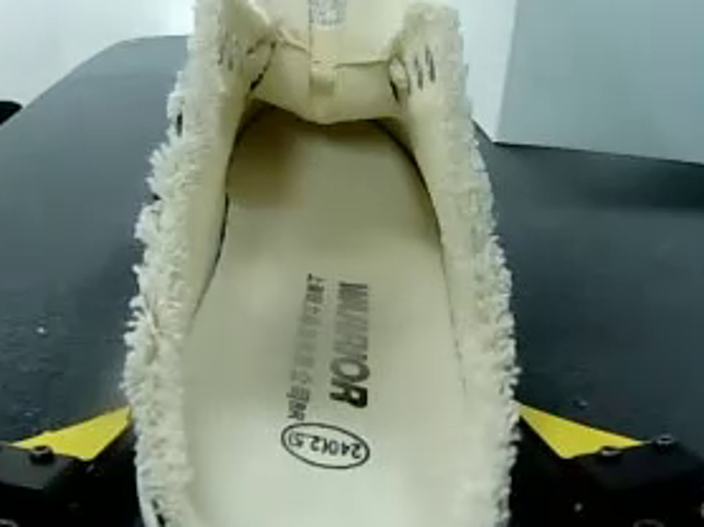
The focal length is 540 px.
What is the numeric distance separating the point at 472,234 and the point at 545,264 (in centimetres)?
12.2

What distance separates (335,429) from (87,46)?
4.665ft

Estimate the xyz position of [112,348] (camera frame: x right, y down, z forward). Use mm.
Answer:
(-74, 27, 152)

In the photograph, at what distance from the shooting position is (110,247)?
0.654 feet

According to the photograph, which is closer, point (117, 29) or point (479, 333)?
point (479, 333)

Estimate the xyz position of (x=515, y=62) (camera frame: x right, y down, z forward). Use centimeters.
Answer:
(10.3, -12.4, 30.5)

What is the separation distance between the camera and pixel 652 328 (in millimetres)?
181

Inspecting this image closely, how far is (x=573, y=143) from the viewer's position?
13.37 inches

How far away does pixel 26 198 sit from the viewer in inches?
8.96

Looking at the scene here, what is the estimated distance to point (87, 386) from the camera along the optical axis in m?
0.138

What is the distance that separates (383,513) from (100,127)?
1.035ft

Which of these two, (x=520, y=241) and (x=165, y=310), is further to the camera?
(x=520, y=241)

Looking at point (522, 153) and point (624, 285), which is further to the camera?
point (522, 153)

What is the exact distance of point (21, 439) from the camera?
117 millimetres

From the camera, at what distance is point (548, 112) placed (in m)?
0.326

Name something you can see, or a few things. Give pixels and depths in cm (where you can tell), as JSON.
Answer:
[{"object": "insole", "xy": [327, 312]}, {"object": "shoe", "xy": [178, 361], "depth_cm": 8.6}]

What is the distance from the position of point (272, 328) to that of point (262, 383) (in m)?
0.018

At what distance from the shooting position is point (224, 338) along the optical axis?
11.5cm
